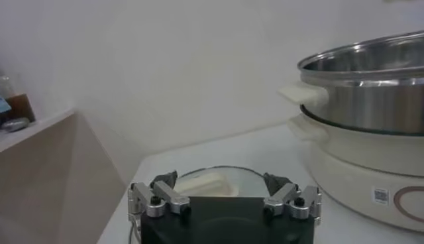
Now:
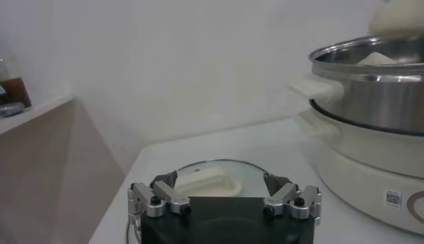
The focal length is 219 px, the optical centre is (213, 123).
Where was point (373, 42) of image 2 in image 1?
[356, 49]
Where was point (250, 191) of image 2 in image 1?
[248, 196]
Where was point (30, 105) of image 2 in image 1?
[34, 120]
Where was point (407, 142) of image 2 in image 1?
[388, 142]
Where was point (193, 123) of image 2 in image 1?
[192, 132]
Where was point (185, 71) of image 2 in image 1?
[182, 83]
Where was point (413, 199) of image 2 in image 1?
[399, 195]
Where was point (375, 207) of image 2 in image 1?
[366, 205]
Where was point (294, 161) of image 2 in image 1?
[290, 165]
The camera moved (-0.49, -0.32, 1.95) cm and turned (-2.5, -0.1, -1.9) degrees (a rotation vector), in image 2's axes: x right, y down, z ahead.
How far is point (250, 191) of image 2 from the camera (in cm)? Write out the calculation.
In image 1: (248, 196)
Lens distortion: small
Corrected for the turn = (248, 196) rotated by (2.5, 0.1, 1.9) degrees = (246, 187)
Disparity in x = 246 - 250 = -4 px, too small to triangulate
Depth by eye ~ 40.4 cm
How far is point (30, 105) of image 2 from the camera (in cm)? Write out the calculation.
In image 1: (34, 120)
Lens distortion: small
Corrected for the turn = (34, 120) rotated by (2.5, 0.1, 1.9) degrees = (35, 105)
Disparity in x = 35 - 30 = 5 px, too small to triangulate
Depth by eye ~ 56.4 cm
